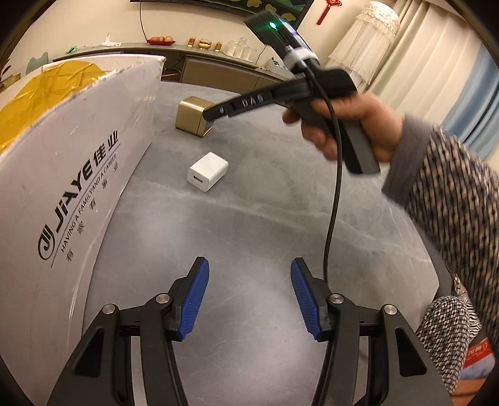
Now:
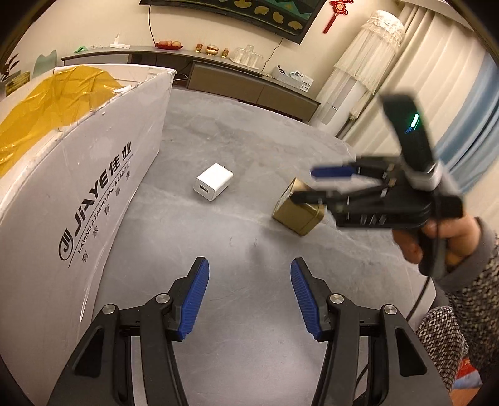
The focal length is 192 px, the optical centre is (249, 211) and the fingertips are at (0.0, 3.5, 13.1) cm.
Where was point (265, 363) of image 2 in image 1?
[269, 363]
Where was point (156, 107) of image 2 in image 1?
[145, 95]
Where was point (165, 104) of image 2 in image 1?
[154, 92]
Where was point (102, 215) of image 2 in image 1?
[88, 209]
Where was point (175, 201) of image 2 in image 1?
[167, 193]
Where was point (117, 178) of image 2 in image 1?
[103, 169]
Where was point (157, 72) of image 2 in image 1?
[146, 59]
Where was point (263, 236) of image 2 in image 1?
[262, 228]
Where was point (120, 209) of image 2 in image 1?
[109, 203]
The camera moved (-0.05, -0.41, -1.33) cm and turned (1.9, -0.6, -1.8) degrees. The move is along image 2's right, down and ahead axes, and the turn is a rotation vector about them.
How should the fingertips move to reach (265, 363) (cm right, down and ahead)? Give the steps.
Match in image 1: (269, 363)
Lens distortion: large, but it mostly cancels out here
Corrected for the turn = (269, 363) rotated by (-1.9, 0.6, 1.8) degrees = (267, 374)
Shift in y = 374 - 363 = 11 px
Pixels from centre = 374 - 211 = 163 px
Depth = (focal length × move down - pixels from centre × move ahead) / shift = (192 × (-0.41) - 163 × (-1.33)) / 11 = (-78.72 - (-216.79)) / 11 = 138.07 / 11 = 12.6 cm
Right of the camera ≈ 1.4 cm
Down from the camera ≈ 13.1 cm
From the fingertips = (right, down, depth) - fingertips = (1.4, 13.1, 12.6) - (0.0, 3.5, 13.1) = (1.4, 9.6, -0.5) cm
If I closed now, would that point be between the fingertips? no
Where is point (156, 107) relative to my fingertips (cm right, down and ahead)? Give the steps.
Match in image 1: (145, 95)
Lens distortion: too large to triangulate
Depth ≈ 15.8 cm
Right of the camera ≈ -9.5 cm
Down from the camera ≈ -10.5 cm
From the fingertips = (right, down, depth) - fingertips = (-9.5, -10.5, 15.8) - (0.0, 3.5, 13.1) = (-9.5, -14.0, 2.7) cm
If I closed now, would that point be between the fingertips? no
